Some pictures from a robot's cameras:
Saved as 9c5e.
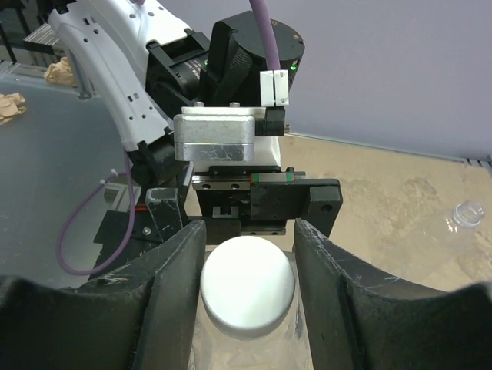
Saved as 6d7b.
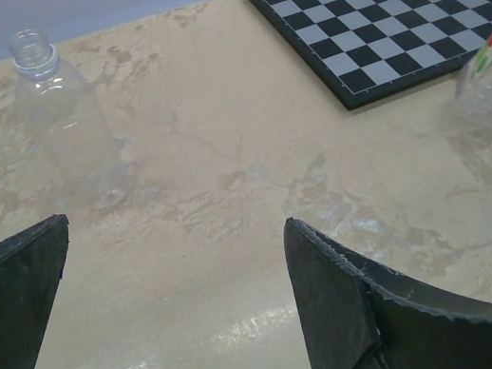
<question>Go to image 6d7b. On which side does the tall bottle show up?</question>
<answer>left</answer>
